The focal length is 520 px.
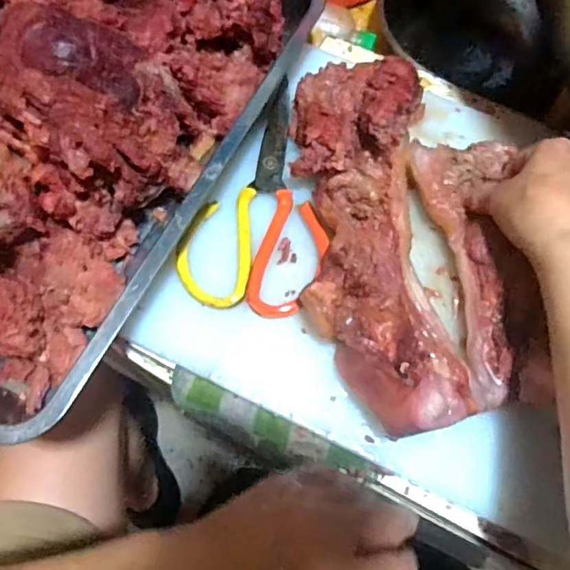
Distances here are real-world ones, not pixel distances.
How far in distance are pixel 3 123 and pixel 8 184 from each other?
0.044 meters

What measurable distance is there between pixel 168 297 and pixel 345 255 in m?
0.143

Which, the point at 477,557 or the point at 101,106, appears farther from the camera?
the point at 477,557

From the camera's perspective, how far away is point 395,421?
1.061 ft

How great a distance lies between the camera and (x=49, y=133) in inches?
12.89

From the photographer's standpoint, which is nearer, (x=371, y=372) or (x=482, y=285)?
(x=371, y=372)

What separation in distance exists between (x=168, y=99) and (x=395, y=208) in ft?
0.627

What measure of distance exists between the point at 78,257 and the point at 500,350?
301mm

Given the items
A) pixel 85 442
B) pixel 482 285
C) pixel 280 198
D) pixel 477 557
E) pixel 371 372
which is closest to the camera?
pixel 371 372

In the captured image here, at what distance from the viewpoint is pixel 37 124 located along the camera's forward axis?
330mm

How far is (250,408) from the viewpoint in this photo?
0.395 m

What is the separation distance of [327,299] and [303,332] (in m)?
0.049

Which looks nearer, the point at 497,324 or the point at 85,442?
the point at 497,324

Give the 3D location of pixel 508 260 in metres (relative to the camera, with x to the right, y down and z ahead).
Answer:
(0.164, -0.018, 0.383)

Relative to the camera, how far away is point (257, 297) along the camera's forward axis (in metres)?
0.395

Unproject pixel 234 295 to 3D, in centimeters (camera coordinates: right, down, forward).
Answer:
(-3.8, 0.8, 39.7)

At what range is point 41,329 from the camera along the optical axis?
35.5 cm

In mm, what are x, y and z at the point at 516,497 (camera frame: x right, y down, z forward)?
(160, 147, 361)

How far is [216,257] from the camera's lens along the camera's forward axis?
431 millimetres

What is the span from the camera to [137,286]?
35.2 centimetres

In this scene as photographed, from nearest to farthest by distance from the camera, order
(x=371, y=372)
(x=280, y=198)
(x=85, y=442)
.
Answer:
(x=371, y=372) → (x=280, y=198) → (x=85, y=442)

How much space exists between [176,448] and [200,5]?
797mm

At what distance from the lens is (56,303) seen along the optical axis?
1.175ft
